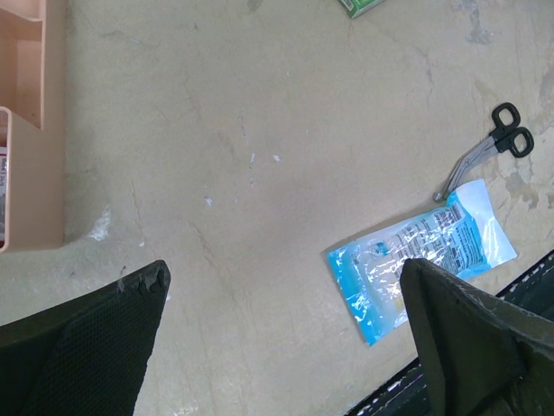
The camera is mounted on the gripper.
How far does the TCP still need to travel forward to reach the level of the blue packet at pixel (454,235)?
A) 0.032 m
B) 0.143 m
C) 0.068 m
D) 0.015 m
B)
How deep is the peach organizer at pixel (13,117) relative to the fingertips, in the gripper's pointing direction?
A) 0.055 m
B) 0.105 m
B)
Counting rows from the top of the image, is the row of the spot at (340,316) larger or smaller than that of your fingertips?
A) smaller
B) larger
B)
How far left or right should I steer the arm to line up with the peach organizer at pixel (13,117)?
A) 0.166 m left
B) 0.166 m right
A)
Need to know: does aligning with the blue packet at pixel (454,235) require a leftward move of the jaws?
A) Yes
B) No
B)
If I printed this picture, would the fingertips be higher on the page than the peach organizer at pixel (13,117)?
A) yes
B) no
B)
